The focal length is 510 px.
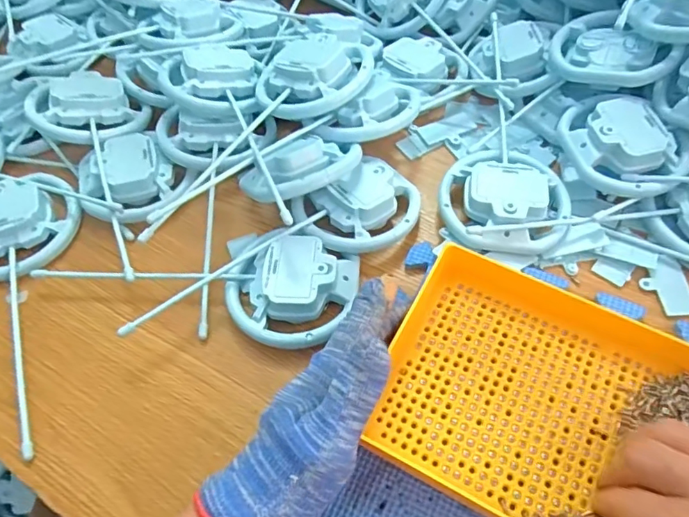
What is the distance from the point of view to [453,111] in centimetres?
51.0

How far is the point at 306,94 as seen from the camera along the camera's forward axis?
0.432m

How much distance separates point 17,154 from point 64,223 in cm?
12.0

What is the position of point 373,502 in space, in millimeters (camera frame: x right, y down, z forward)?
(18, 148, 307)

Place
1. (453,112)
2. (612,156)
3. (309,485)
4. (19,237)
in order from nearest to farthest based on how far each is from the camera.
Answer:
(309,485), (612,156), (19,237), (453,112)

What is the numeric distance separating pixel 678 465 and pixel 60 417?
37.8 centimetres

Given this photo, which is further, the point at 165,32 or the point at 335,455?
the point at 165,32

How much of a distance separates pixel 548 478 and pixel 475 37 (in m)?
0.454

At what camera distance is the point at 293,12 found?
0.574 meters

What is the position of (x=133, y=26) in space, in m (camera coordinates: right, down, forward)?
(-0.226, -0.250, 0.556)

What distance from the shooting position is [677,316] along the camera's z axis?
1.192 ft

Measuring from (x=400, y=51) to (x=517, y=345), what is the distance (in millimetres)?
324

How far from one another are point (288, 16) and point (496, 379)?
46.4 cm

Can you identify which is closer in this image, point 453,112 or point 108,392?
point 108,392

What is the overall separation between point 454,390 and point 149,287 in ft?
0.810

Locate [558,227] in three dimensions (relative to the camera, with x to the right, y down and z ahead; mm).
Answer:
(170, -25, 395)

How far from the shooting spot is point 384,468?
31.6 centimetres

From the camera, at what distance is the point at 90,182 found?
0.456 meters

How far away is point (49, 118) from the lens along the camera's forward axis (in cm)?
47.9

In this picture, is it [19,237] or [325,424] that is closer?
[325,424]

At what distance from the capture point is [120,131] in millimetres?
483

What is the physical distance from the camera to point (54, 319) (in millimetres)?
410

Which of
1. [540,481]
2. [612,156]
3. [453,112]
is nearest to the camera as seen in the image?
[540,481]
